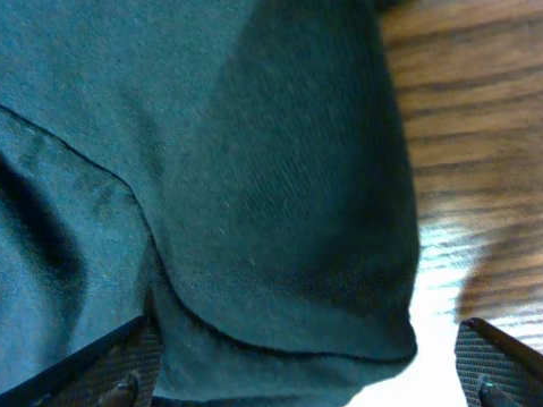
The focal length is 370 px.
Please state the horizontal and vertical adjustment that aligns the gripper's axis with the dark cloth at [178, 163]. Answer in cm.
left 3.0 / up 4.4
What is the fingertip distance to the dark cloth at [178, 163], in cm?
5.4
